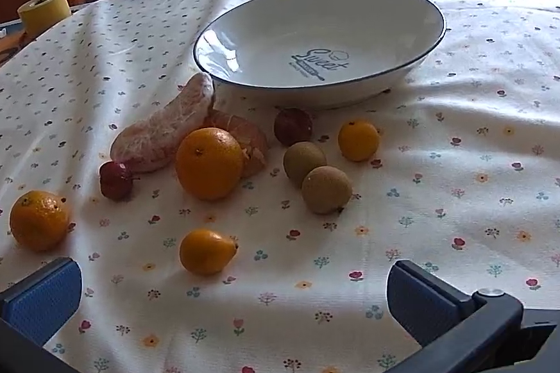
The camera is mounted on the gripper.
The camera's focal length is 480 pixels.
In distance from the camera, the small orange fruit @ (207, 252) compared with the empty bowl @ (321, 45) is closer.
The side of the image the empty bowl @ (321, 45) must move toward to reach the small orange fruit @ (207, 252) is the left.
The position of the small orange fruit @ (207, 252), relative to the peeled pomelo wedge @ (164, 128) in the camera's left/right, up/down and forward/back directions, is 3.4 cm to the right, 6.7 cm down and 8.5 cm back.
direction to move the red fruit @ (117, 179) to reach the empty bowl @ (321, 45), left or right: right
Toward the empty bowl @ (321, 45), the peeled pomelo wedge must move in the image in this vertical direction: up.
The answer for where the empty bowl @ (321, 45) is vertically in the image relative to the red fruit @ (117, 179) is up.
